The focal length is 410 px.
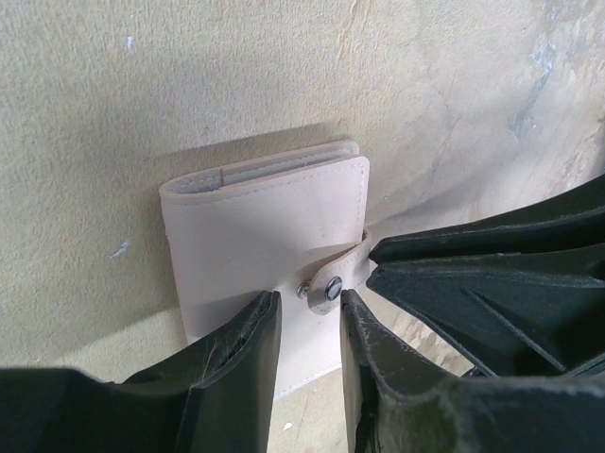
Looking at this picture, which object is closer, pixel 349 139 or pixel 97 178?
pixel 97 178

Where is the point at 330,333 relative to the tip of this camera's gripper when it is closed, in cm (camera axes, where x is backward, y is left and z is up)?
(-3.0, -1.0, -2.1)

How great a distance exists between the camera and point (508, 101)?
221 millimetres

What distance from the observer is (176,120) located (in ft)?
0.396

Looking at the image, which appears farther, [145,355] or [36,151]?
[145,355]

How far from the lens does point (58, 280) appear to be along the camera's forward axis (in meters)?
0.120

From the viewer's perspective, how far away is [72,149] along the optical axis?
10.9cm

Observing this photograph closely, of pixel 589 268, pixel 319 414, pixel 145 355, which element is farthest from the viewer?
pixel 319 414

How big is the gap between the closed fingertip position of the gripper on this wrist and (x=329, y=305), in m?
0.020

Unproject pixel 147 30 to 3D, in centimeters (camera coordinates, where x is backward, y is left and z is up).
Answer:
(-10.7, 3.9, 5.0)

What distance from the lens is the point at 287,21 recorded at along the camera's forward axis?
0.418 feet

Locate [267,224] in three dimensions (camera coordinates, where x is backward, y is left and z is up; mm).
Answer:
(-134, 11, 1)

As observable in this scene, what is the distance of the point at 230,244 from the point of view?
0.427 feet

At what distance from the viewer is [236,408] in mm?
76

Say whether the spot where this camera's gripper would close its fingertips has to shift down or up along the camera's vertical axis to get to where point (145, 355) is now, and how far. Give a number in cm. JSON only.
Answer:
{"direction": "down", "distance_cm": 2.0}

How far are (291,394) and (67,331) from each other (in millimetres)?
125

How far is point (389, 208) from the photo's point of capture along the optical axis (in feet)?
0.649

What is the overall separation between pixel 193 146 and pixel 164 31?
3.2cm

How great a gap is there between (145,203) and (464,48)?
0.504 ft

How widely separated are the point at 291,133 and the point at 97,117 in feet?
0.203

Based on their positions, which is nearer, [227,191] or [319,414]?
[227,191]

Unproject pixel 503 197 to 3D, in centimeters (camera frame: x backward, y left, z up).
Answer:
(-26.8, -13.7, 2.0)

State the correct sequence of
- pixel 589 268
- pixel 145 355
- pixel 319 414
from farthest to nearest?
pixel 319 414 → pixel 145 355 → pixel 589 268

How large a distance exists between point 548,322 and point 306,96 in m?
0.124

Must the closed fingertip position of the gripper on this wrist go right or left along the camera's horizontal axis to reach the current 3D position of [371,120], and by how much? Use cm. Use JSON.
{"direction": "right", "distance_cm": 2.6}

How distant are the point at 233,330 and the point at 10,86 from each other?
0.248 feet

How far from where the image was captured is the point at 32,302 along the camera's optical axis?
0.119 metres
